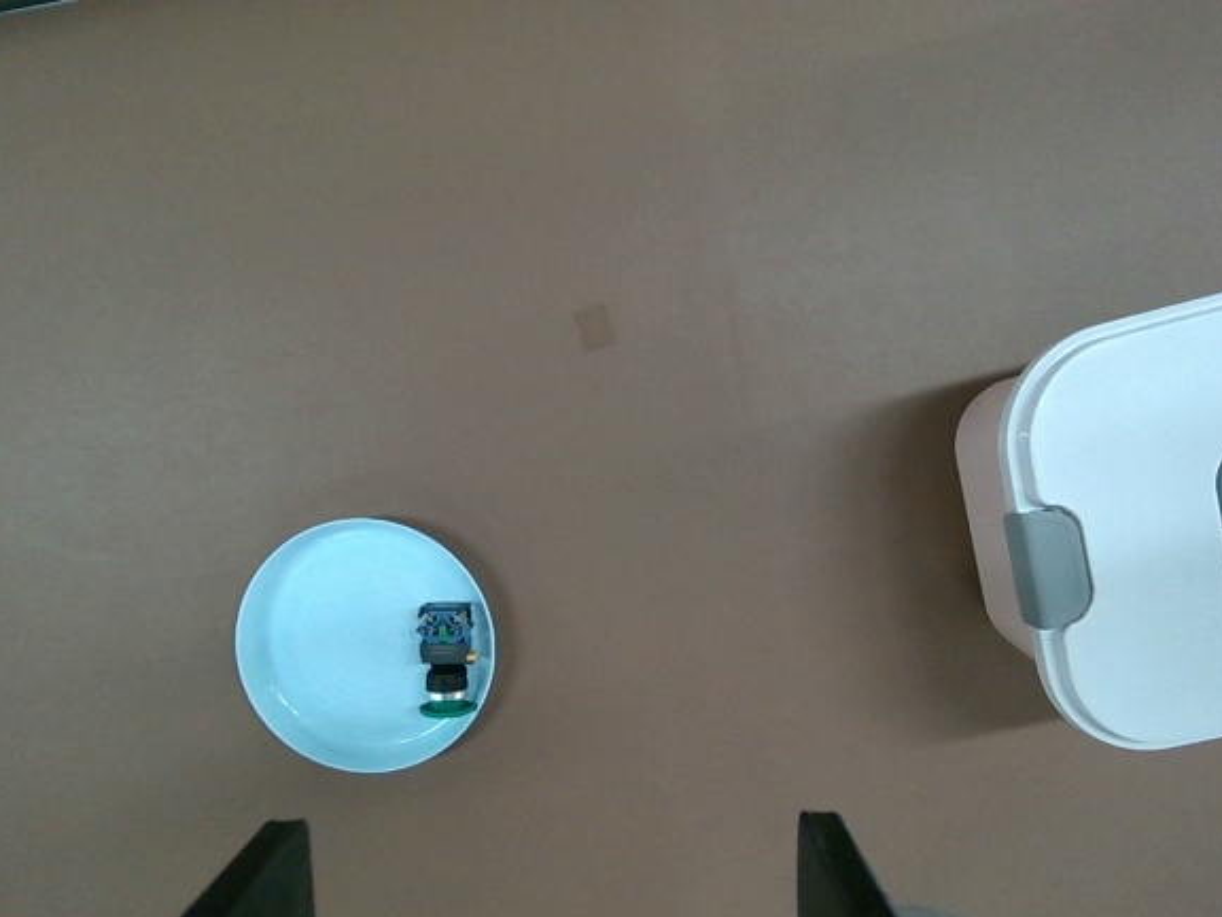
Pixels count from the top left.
To place the blue plate seen at <306, 659> at the box seen at <1155, 550>, the robot would have to move it horizontally to the right in the image.
For the box seen at <1155, 550> to get to the blue-based switch, it must be dragged across the image to the left.
